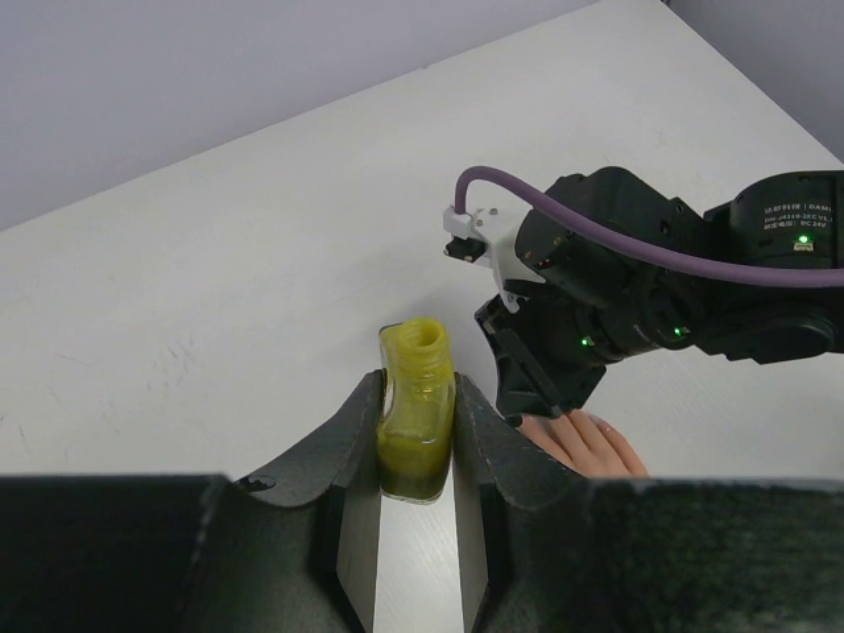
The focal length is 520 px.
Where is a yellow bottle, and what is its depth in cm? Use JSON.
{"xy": [414, 427], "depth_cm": 11.6}
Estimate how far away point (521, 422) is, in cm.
47.1
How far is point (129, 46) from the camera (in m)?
0.482
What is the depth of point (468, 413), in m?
0.112
